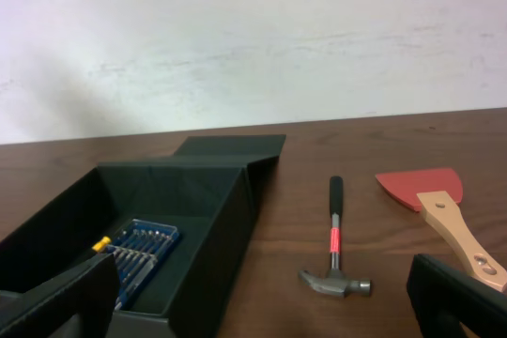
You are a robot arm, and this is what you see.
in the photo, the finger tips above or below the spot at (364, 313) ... above
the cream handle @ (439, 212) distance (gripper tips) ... 11.6 inches
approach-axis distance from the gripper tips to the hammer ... 5.1 inches
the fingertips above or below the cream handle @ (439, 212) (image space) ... below
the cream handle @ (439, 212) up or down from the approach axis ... down
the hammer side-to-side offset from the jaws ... right by 2.6 inches
